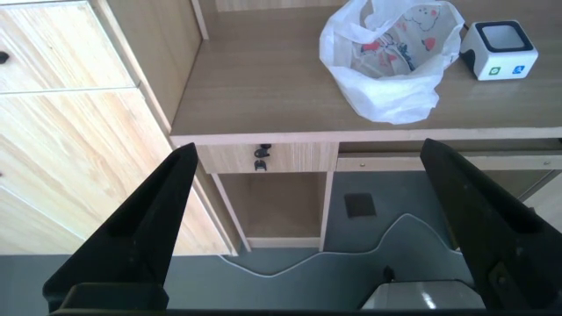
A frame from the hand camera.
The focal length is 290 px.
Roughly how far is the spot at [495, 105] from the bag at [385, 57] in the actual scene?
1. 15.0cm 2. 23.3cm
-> 2
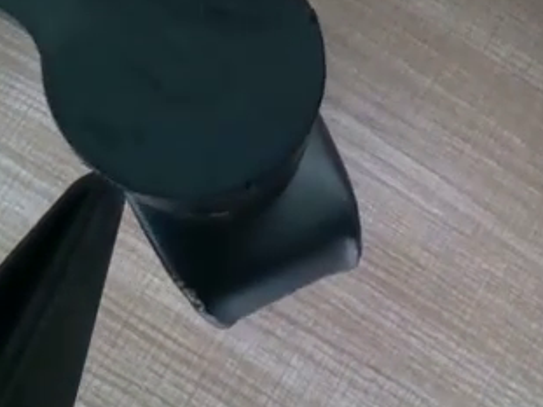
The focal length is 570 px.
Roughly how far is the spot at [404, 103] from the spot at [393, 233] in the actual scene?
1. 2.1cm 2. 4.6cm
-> 2
